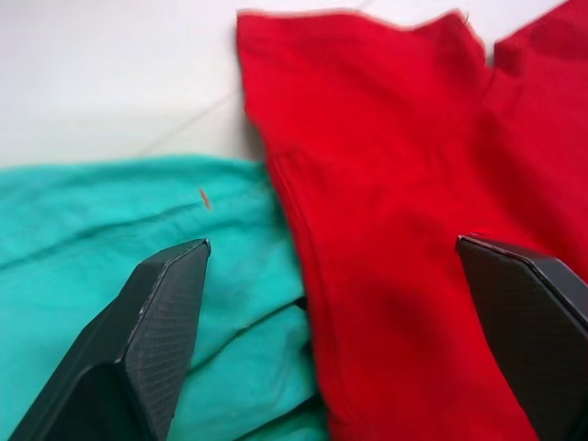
range to the surface at [438, 76] (m) ... 0.184
the surface at [523, 365] depth (m) ... 0.071
nearer the camera, the surface at [523, 119] or the surface at [115, 314] ... surface at [115, 314]
the surface at [156, 256] camera distance (m) ... 0.080
